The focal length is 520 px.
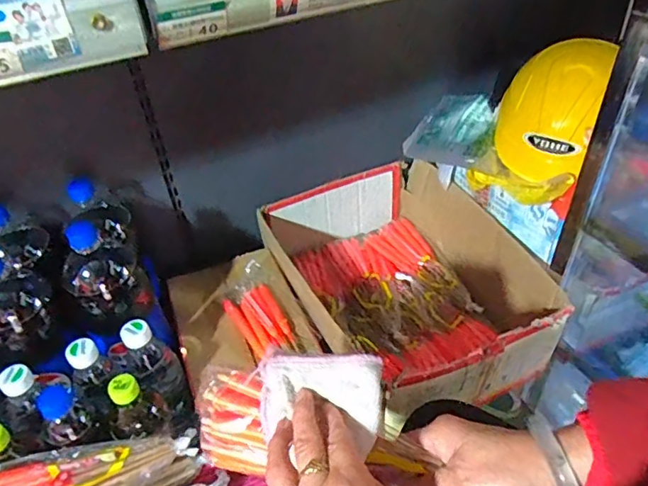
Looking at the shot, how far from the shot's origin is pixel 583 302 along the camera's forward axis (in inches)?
27.78

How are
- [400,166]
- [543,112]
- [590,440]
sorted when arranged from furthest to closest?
[400,166] → [543,112] → [590,440]

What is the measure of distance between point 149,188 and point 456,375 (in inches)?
20.81

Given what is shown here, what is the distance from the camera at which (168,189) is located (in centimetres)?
82.2

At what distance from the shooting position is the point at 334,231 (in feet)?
3.25

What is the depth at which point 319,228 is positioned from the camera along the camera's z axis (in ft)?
3.19

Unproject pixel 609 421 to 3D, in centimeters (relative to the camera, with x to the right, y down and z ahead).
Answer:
(17.8, 11.2, 32.5)

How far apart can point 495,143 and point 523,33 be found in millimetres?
175

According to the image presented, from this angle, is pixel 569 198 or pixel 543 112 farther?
pixel 543 112

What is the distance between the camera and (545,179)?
0.73 m

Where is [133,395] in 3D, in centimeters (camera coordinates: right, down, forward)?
(-21.3, 17.1, 58.4)

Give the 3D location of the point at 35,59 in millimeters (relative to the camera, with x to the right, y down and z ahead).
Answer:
(-201, -128, 363)

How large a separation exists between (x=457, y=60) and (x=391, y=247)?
1.125 ft

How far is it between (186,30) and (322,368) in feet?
0.90

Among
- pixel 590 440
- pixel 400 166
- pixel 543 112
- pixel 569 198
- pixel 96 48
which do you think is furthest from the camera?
pixel 400 166

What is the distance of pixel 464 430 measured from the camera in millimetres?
363

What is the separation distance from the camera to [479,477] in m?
0.34

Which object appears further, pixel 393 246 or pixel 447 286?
pixel 393 246

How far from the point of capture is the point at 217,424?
15.69 inches

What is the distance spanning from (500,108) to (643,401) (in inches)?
23.49

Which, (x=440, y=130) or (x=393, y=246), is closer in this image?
(x=440, y=130)

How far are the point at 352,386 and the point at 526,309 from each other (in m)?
0.49

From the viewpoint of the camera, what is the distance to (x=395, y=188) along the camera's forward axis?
97.9 centimetres
